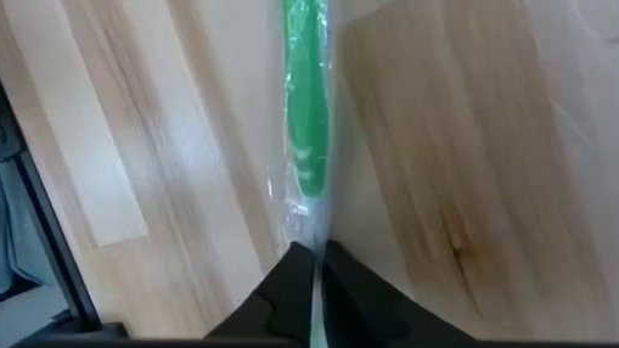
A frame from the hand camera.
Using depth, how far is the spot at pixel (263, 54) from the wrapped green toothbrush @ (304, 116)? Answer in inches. around 0.8 in
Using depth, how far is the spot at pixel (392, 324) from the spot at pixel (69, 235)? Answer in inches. around 5.8 in
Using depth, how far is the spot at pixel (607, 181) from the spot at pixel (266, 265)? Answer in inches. around 3.2 in
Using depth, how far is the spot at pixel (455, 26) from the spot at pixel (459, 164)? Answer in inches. around 1.1 in
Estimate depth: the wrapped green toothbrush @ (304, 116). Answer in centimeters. around 9.6 cm
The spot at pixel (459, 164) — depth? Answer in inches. around 3.4 in
